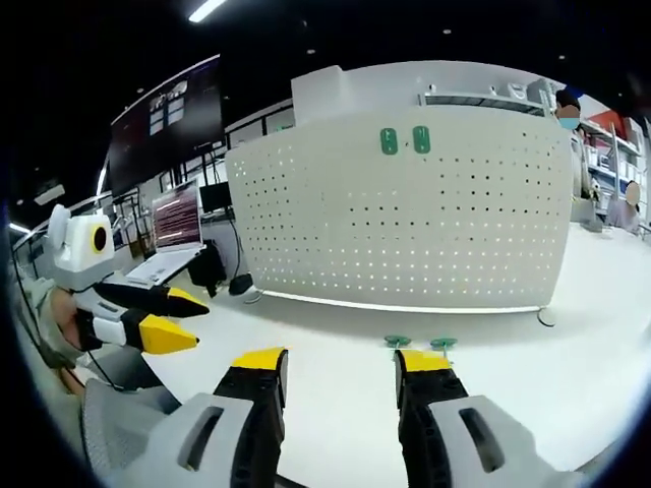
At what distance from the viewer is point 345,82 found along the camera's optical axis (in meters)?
2.241

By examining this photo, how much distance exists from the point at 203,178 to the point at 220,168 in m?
0.780

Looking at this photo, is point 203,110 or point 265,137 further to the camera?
point 203,110

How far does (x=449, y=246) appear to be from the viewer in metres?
0.326

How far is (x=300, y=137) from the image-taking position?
346 millimetres

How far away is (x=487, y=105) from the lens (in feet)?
5.260

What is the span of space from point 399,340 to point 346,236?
202mm

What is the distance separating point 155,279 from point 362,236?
0.574 m

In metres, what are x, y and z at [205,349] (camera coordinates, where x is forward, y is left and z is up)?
(0.339, 0.265, -0.200)

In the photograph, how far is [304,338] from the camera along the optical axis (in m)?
0.366

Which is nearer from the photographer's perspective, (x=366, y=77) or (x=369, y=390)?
(x=369, y=390)

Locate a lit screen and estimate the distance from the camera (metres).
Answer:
(175, 220), 0.631 metres

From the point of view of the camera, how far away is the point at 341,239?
0.394 meters

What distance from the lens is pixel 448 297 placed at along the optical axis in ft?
1.178

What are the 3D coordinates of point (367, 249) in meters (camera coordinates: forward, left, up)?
(0.383, -0.053, 0.000)

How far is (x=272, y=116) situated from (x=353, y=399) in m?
4.290

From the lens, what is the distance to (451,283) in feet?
1.139

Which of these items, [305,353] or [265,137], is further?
[265,137]
